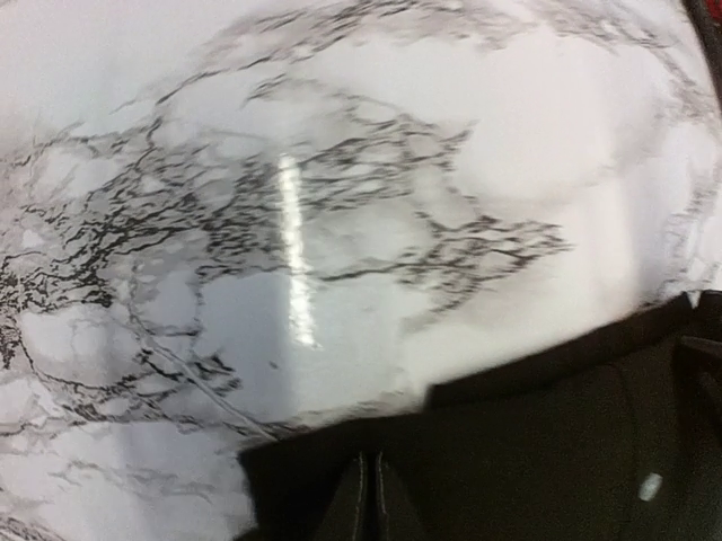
The left-right offset of the black cloth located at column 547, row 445 with respect to the end effector is 0.063 meters to the right.
The axial distance from the jaws to the black cloth is 0.019 meters.
